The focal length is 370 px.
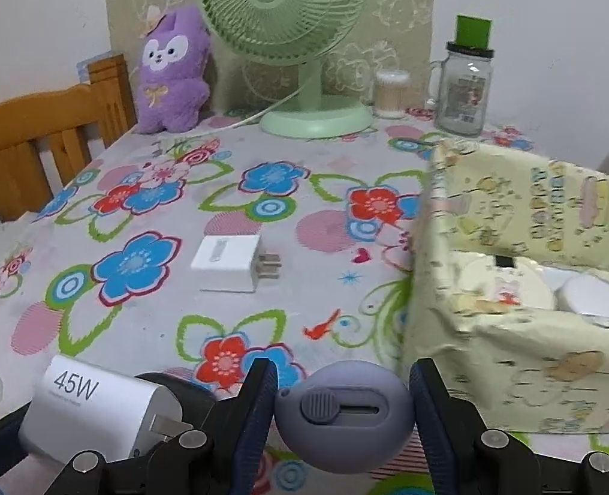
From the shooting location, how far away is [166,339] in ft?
0.767

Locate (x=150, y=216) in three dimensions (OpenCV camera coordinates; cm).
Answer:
(-16.1, -3.3, 36.1)

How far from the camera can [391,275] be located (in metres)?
0.272

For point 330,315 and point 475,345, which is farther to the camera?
point 330,315

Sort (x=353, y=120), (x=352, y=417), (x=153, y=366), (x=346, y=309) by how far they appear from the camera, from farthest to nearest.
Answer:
(x=353, y=120)
(x=346, y=309)
(x=153, y=366)
(x=352, y=417)

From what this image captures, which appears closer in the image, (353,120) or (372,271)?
(372,271)

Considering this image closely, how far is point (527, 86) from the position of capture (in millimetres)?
563

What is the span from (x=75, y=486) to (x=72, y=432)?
58 mm

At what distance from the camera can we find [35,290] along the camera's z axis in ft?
0.918

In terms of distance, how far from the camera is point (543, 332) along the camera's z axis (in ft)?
0.343

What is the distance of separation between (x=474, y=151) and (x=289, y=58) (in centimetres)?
30.6

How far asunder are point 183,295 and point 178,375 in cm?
7.2

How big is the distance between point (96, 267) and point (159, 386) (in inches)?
9.17

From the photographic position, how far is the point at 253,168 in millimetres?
428

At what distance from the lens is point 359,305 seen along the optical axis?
0.819 feet

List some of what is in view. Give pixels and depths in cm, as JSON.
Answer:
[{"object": "charger", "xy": [91, 407], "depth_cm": 10.7}, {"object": "slider", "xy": [319, 407], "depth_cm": 10.4}, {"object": "yellow patterned box", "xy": [573, 362], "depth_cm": 10.8}]

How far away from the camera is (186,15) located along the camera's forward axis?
52.1 centimetres

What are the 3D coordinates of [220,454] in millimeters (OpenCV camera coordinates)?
(-20, 46, 72)
